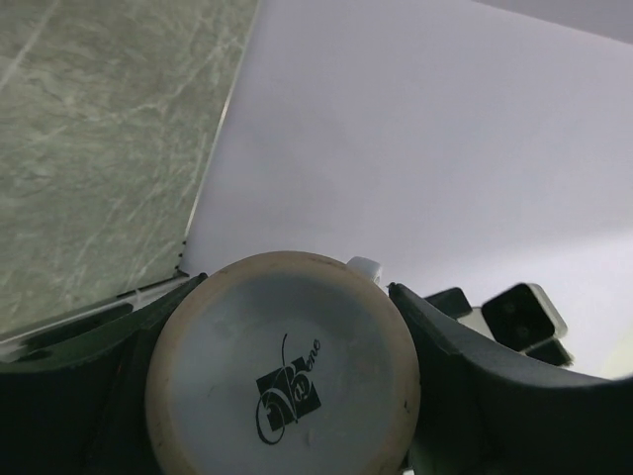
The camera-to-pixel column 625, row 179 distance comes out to 27 inches.
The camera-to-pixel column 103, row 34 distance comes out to 17 inches.
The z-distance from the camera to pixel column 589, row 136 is 27 inches.
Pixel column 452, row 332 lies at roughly 4 inches from the camera.
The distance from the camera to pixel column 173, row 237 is 30 inches.
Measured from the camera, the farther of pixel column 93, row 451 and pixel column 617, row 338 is pixel column 617, row 338.
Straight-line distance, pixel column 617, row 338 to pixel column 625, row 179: 12 inches.
